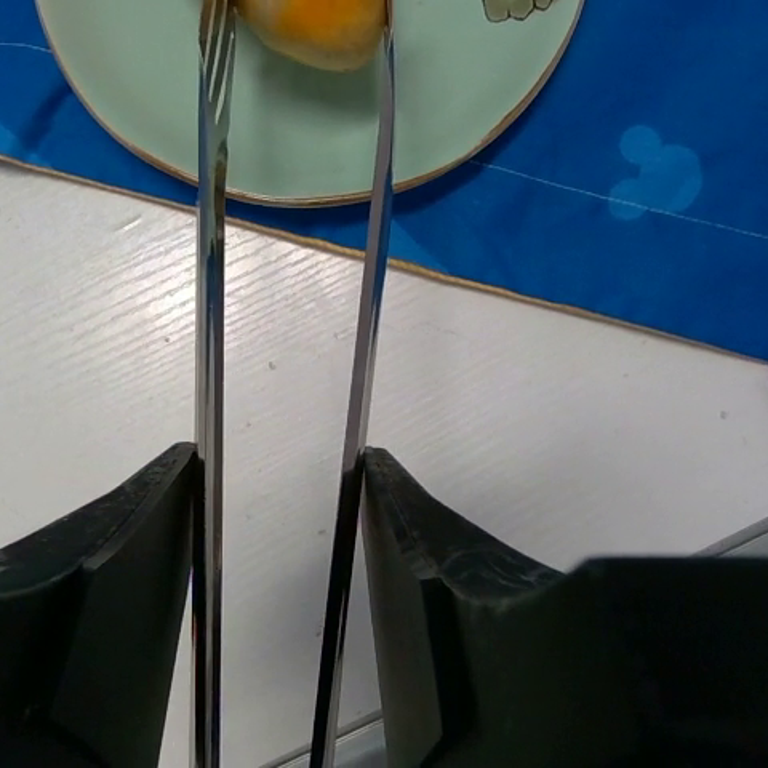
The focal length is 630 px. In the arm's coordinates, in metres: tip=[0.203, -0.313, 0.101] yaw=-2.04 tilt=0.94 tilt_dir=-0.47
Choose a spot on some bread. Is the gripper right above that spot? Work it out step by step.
Bread: pixel (314, 24)
Going straight down, the gripper lands at: (290, 447)
Error right in the image ≈ 0.009 m
Error up in the image ≈ 0.131 m
Image right, in the arm's axes = (cos(yaw), sin(yaw)) = (cos(-2.04), sin(-2.04)) = (-0.452, -0.892)
Image up, in the arm's axes = (-sin(yaw), cos(yaw)) = (0.892, -0.452)
Move = error right × image right + error up × image up = 0.009 × (-0.452, -0.892) + 0.131 × (0.892, -0.452) = (0.113, -0.067) m
Target = tip + move = (0.203, -0.313) + (0.113, -0.067) = (0.316, -0.380) m
Distance to move = √(0.113² + (-0.067)²) = 0.131 m
Lined up (within 0.02 m)? 0.131 ≥ 0.02, so no
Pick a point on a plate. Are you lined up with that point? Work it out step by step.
Plate: pixel (284, 160)
Going straight down, the gripper lands at: (290, 447)
Error right in the image ≈ -0.002 m
Error up in the image ≈ 0.103 m
Image right, in the arm's axes = (cos(yaw), sin(yaw)) = (cos(-2.04), sin(-2.04)) = (-0.452, -0.892)
Image up, in the arm's axes = (-sin(yaw), cos(yaw)) = (0.892, -0.452)
Move = error right × image right + error up × image up = -0.002 × (-0.452, -0.892) + 0.103 × (0.892, -0.452) = (0.093, -0.045) m
Target = tip + move = (0.203, -0.313) + (0.093, -0.045) = (0.296, -0.358) m
Distance to move = √(0.093² + (-0.045)²) = 0.103 m
Lined up (within 0.02 m)? 0.103 ≥ 0.02, so no
